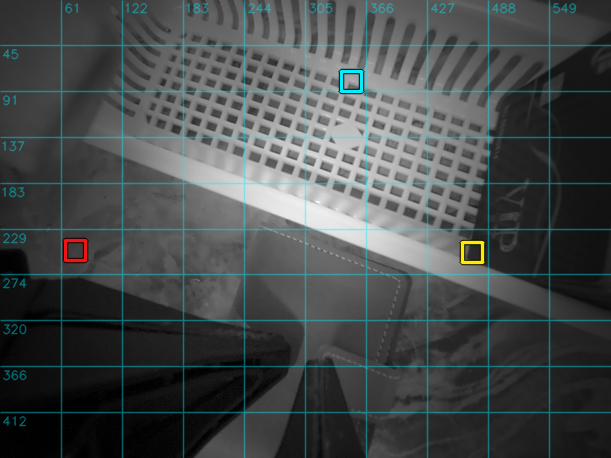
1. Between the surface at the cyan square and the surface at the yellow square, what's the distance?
104 millimetres
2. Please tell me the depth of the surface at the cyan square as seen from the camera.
139 millimetres
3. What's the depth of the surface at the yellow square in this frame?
119 millimetres
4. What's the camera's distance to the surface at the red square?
147 millimetres
